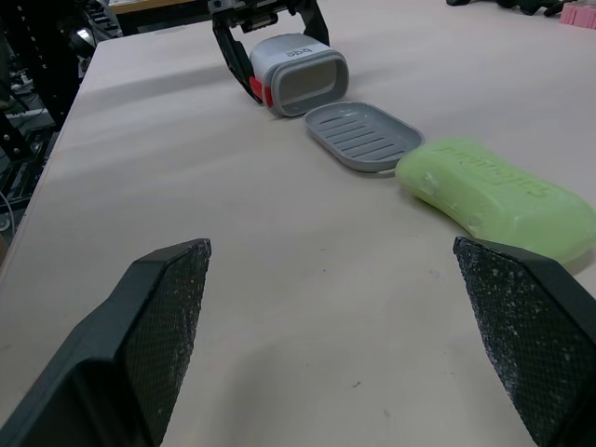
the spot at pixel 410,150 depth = 223 mm
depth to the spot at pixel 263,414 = 112 mm
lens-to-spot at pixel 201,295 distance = 97 mm
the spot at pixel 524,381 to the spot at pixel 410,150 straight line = 170 mm
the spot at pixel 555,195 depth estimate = 148 mm
